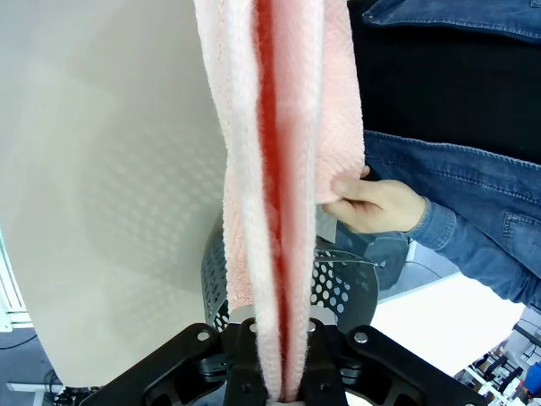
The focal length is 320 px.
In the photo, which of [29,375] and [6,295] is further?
[29,375]

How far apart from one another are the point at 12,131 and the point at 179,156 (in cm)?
27.0

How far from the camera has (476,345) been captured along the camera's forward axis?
43.85 inches

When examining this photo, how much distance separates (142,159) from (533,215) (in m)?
0.518

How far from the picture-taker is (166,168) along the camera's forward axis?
0.467m

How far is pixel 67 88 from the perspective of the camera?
37.8cm

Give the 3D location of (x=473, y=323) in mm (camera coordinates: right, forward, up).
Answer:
(781, 1016, -462)

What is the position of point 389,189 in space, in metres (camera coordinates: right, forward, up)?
(0.126, 0.329, 0.015)

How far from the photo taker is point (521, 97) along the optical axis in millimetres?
259

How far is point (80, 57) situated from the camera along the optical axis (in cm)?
37.2

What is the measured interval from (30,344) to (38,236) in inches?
60.05

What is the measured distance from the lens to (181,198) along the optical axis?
48.9 centimetres

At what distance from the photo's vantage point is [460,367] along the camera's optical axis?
1121mm

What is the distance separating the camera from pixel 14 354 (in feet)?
4.276

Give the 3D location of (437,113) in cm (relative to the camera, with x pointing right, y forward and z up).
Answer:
(21.2, 36.3, 11.4)

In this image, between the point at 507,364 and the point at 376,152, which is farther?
the point at 507,364

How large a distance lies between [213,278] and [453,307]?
0.853 m

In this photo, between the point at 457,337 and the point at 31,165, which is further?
the point at 457,337

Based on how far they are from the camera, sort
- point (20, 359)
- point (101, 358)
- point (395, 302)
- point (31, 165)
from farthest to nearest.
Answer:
point (20, 359) → point (395, 302) → point (101, 358) → point (31, 165)

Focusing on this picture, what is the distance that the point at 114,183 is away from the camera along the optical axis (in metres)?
0.445

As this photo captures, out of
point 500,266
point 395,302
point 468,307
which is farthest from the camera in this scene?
point 468,307

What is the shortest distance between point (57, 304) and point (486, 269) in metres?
0.668

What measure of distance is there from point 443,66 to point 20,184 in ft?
2.015
